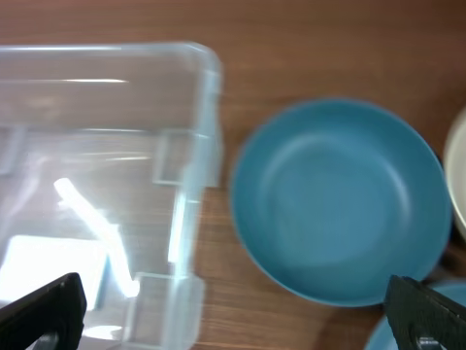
Right or left: which way to slide the gripper toward the container at (78, 139)? left
Tell me how far into the scene the container at (78, 139) sits, measured from the camera. Report lengths in inches. 15.9
In image terms, is the blue bowl at (341, 203) left of the end effector? (yes/no) no
How much more must the gripper move forward for its fingers to be level with the blue bowl at (341, 203), in inches? 8.9
